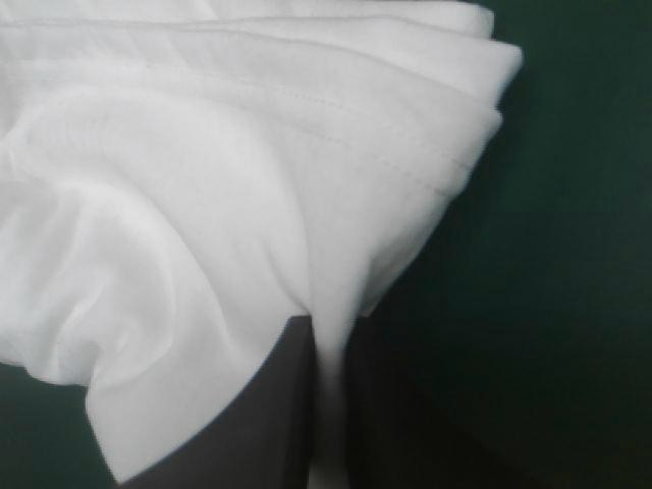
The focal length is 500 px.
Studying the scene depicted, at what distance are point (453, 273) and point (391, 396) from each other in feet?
0.162

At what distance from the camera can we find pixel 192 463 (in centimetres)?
6.4

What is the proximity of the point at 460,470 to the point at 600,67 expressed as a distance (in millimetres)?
87

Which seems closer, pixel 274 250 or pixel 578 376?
pixel 578 376

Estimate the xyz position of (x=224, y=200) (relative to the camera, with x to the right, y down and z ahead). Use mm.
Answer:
(-34, -7, 168)

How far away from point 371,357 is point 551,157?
59 mm

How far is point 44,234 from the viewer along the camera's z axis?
0.200 m

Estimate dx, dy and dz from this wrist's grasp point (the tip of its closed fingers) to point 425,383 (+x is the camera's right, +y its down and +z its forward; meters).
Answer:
(0.024, 0.009, 0.006)

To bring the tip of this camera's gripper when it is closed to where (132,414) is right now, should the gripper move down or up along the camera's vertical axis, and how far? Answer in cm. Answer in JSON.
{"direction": "down", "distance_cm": 2.7}

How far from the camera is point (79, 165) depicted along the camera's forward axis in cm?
20.3

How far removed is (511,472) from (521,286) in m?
0.058

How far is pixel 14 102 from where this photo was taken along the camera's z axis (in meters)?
0.223

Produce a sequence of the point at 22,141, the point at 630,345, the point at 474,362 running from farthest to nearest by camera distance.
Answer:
the point at 22,141, the point at 474,362, the point at 630,345

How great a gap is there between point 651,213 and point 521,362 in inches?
1.63

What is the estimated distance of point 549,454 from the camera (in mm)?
109

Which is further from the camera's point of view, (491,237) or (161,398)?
(161,398)

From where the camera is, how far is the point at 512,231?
0.383ft

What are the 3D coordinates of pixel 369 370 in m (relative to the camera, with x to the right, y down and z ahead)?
(0.008, 0.027, 0.092)

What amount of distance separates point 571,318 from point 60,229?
7.14 inches

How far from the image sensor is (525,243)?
11.5 centimetres

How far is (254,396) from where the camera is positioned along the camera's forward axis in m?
0.083

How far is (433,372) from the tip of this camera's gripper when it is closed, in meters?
0.027

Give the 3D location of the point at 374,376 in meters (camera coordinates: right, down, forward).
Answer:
(0.009, 0.028, 0.090)

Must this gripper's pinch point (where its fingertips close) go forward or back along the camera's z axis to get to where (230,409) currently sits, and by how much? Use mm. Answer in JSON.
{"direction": "back", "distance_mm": 43}

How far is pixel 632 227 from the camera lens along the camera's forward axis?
101 millimetres

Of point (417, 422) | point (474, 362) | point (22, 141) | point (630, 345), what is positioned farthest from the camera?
point (22, 141)

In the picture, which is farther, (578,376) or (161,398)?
(161,398)
